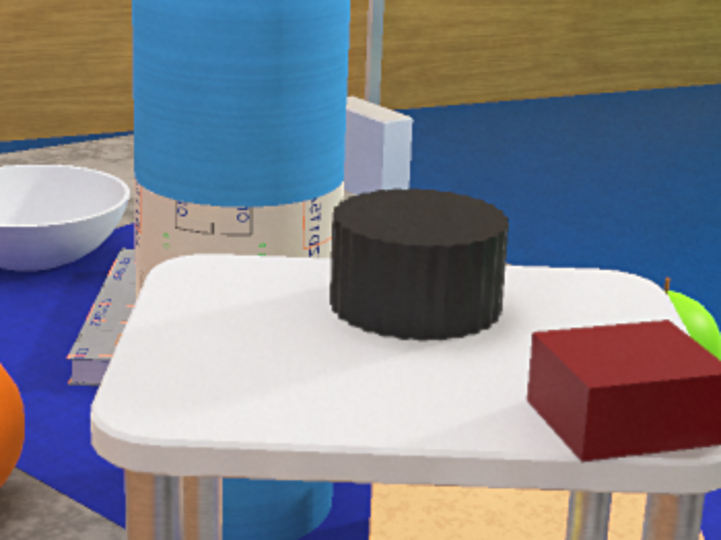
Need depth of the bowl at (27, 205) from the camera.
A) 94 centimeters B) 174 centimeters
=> A
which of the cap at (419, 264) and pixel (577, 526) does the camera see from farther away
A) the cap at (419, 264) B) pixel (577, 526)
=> B
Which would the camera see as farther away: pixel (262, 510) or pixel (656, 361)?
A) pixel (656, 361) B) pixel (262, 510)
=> B
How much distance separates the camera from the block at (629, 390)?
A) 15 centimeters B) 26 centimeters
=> B
